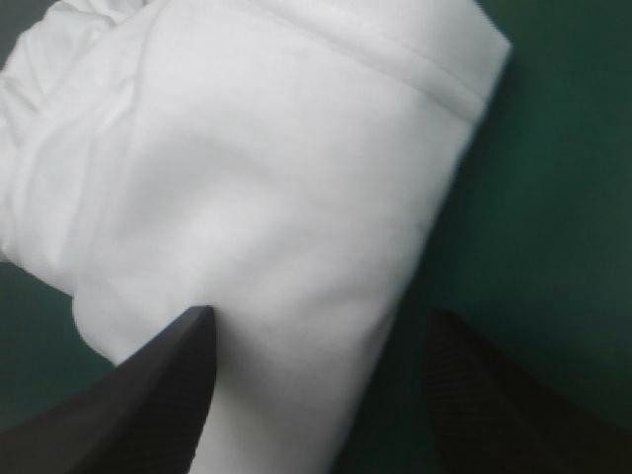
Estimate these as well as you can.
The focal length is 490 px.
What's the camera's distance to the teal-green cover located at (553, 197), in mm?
Close to 105mm.
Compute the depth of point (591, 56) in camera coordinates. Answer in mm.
The depth is 103mm.
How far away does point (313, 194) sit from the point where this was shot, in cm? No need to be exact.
I'd say 11cm.
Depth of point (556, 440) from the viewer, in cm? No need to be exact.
Around 7cm.
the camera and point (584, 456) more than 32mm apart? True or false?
True.
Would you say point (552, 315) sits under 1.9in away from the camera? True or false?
False.
